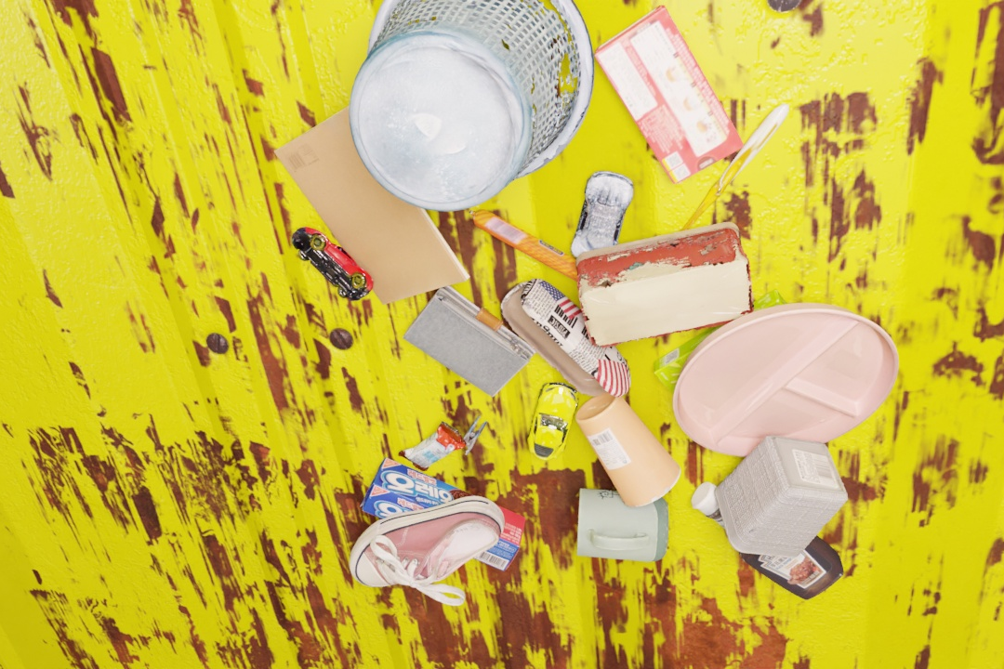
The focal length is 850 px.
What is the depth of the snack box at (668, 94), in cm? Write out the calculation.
Edges: (628, 26), (711, 164)
Real size ~ 15.2 cm
Size in pixels = sqrt((711 - 628)**2 + (164 - 26)**2) = 161 px
Depth = focal length * real size / size in pixels = 850 * 15.2 / 161 = 80.2 cm
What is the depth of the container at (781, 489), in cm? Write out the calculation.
Edges: (715, 496), (847, 496)
Real size ~ 14.7 cm
Size in pixels = 847 - 715 = 132 px
Depth = focal length * real size / size in pixels = 850 * 14.7 / 132 = 94.7 cm
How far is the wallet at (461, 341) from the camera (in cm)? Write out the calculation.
Edges: (423, 309), (517, 372)
Real size ~ 13.0 cm
Size in pixels = sqrt((517 - 423)**2 + (372 - 309)**2) = 113 px
Depth = focal length * real size / size in pixels = 850 * 13.0 / 113 = 97.8 cm
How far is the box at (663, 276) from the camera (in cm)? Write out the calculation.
Edges: (579, 303), (749, 267)
Real size ~ 17.5 cm
Size in pixels = sqrt((749 - 579)**2 + (303 - 267)**2) = 174 px
Depth = focal length * real size / size in pixels = 850 * 17.5 / 174 = 85.5 cm
